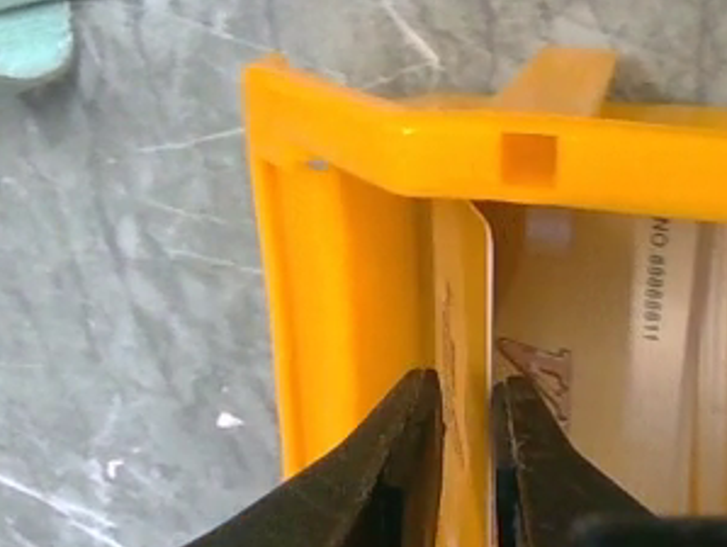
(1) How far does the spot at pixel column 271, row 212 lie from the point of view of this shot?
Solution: ~6 in
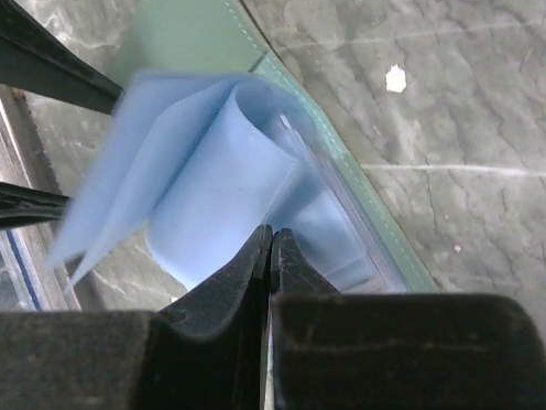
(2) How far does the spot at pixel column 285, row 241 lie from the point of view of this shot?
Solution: ~5 in
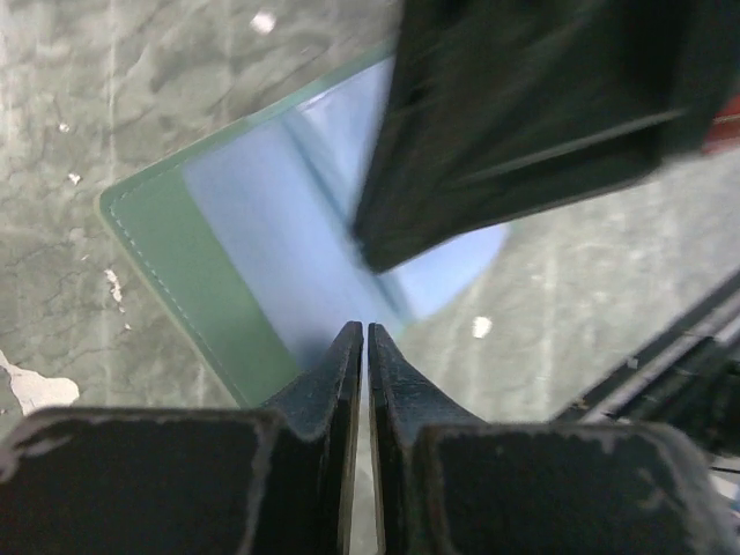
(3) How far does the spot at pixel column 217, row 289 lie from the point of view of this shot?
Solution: ~6 in
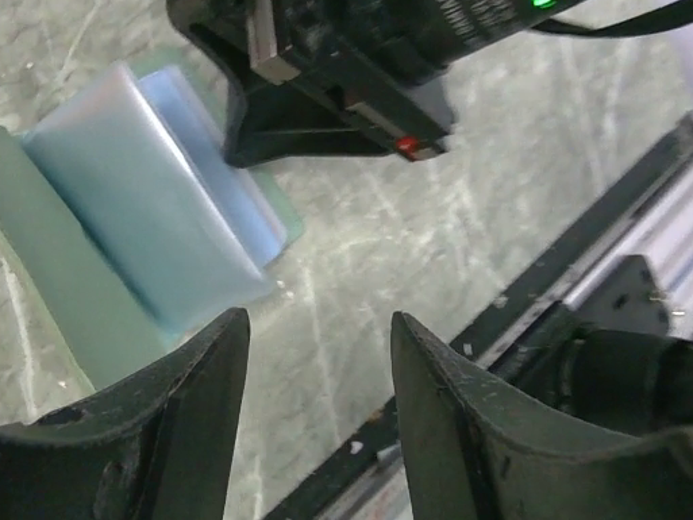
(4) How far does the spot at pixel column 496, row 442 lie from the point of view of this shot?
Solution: ~3 in
